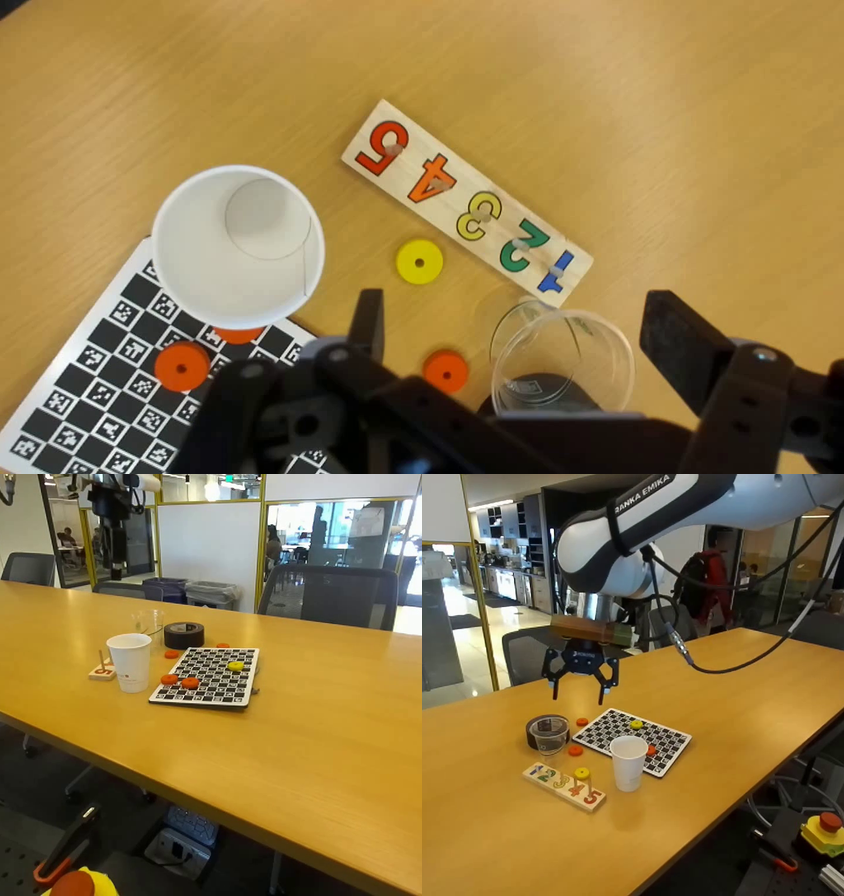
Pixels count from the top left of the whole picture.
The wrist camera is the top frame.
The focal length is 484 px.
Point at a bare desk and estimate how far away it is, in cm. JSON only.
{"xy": [692, 164], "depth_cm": 40.8}
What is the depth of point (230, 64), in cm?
33.7
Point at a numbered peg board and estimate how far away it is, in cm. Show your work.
Location: (467, 201)
Opposite edges: (360, 128), (574, 288)
Apparent size = √((574 − 360)² + (288 − 128)²) = 267 px
Physical size ≈ 21.5 cm
Distance from the camera = focal length × physical size ÷ apparent size = 484 × 21.5 ÷ 267 = 39.0 cm
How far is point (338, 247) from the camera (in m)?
0.37
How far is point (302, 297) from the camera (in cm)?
28.9
